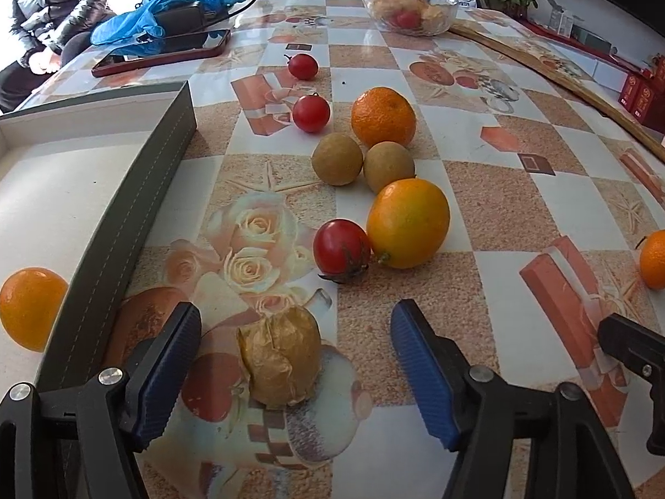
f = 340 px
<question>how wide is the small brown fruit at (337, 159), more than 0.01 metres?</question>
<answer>Yes</answer>
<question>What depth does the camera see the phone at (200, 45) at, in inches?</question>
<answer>Approx. 12.6 inches</answer>
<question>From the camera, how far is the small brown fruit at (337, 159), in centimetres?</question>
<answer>Approx. 15.8 centimetres</answer>
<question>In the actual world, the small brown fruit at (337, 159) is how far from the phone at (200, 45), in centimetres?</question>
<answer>Approx. 25.8 centimetres</answer>
